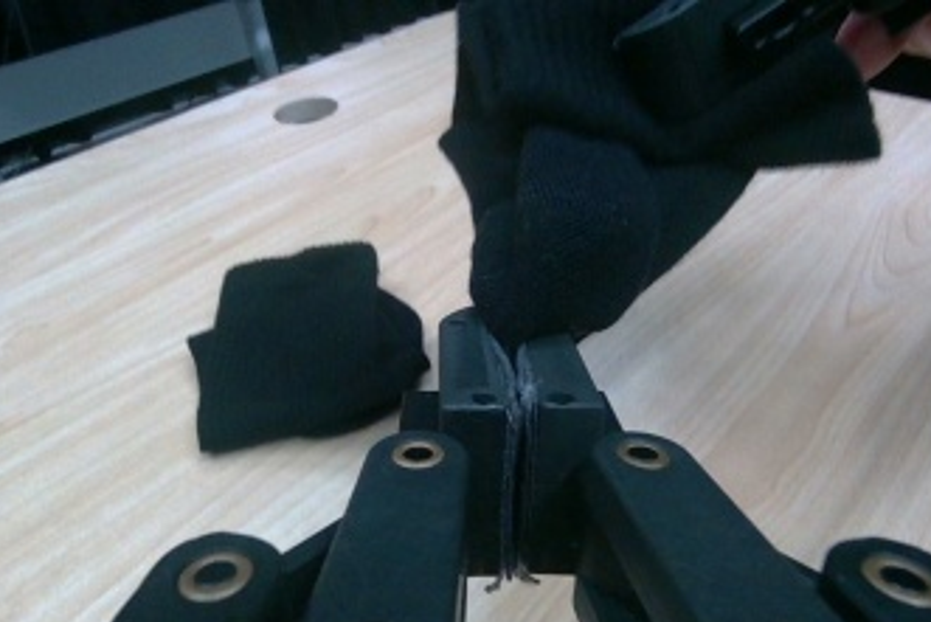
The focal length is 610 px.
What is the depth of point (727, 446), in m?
0.215
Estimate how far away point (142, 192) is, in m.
0.397
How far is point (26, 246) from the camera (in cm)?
36.0
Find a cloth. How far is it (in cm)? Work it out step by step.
Position in the image: (307, 356)
Edge pixels: (195, 363), (420, 325)
Apparent size = √((420 − 195)² + (363 − 325)²) = 228 px
Physical size ≈ 9.4 cm
Depth = focal length × physical size / apparent size = 610 × 9.4 / 228 = 25.1 cm
